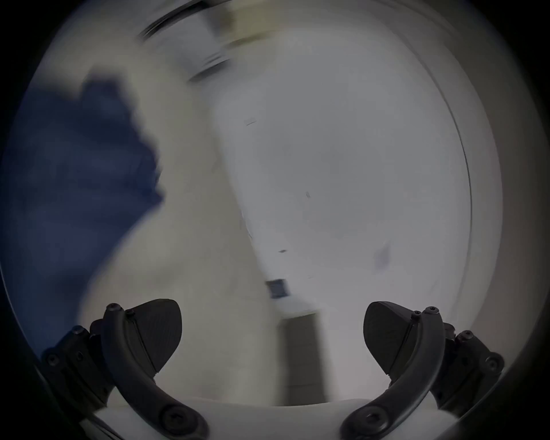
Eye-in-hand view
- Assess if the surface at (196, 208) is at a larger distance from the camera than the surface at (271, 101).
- no
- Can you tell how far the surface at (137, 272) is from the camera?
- 8.4 inches
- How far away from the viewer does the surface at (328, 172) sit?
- 42.0 inches
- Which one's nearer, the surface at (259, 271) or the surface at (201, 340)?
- the surface at (201, 340)
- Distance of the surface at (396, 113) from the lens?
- 36.3 inches
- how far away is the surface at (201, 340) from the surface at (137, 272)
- 10.1 inches
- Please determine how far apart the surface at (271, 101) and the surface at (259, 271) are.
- 50.4 inches
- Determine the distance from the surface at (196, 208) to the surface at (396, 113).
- 63.5 inches
